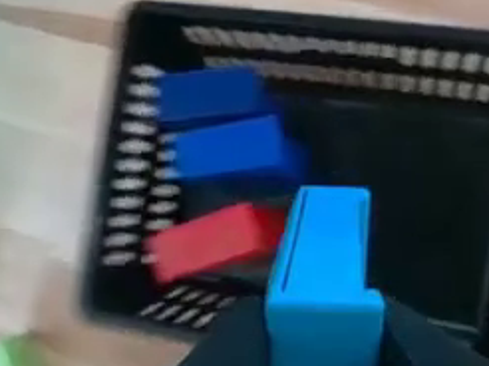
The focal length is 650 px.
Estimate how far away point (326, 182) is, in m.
0.254
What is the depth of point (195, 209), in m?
0.239
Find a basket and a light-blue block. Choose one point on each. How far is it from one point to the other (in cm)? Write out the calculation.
Basket: pixel (440, 112), depth ~ 24.5 cm
Light-blue block: pixel (325, 311), depth ~ 8.7 cm
Difference across the image ~ 7.7 cm
Depth difference = 24.5 - 8.7 = 15.8 cm
Distance = sqrt(difference across the image**2 + depth difference**2) = sqrt(7.7**2 + 15.8**2) = 17.6 cm
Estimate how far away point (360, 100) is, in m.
0.250
